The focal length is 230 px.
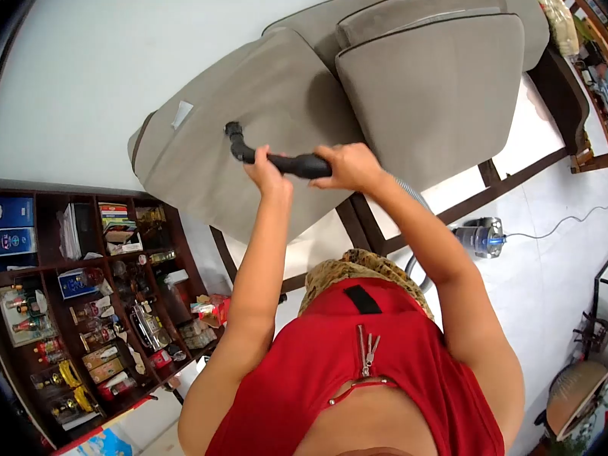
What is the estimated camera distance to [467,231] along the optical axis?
1.038 metres

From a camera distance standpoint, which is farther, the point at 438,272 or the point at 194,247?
the point at 194,247

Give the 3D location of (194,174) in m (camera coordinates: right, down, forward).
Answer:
(-0.386, -0.184, 0.743)

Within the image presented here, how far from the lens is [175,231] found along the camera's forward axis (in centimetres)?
166.2

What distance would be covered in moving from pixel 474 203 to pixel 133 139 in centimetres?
173.3

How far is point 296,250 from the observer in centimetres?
115.7

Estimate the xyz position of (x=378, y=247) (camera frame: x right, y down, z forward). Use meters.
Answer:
(0.358, 0.098, 1.087)

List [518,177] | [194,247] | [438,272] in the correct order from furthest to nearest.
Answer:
[194,247], [518,177], [438,272]

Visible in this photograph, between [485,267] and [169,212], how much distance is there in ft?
8.212

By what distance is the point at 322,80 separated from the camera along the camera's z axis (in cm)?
58.7

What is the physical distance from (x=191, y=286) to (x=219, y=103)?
4.641 feet

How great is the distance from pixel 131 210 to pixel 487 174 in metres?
2.150

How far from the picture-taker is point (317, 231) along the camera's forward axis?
1.146 metres

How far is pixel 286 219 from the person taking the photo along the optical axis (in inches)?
16.72

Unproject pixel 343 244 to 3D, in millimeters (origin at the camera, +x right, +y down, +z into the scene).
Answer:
(190, 79, 1132)

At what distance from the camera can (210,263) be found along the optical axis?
1549mm

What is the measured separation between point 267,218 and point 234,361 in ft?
0.784

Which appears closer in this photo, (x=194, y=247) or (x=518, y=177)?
(x=518, y=177)

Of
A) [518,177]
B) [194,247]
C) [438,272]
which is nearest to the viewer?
[438,272]

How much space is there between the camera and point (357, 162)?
0.386 meters

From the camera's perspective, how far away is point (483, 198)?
98.0cm

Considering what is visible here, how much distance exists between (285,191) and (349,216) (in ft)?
2.471
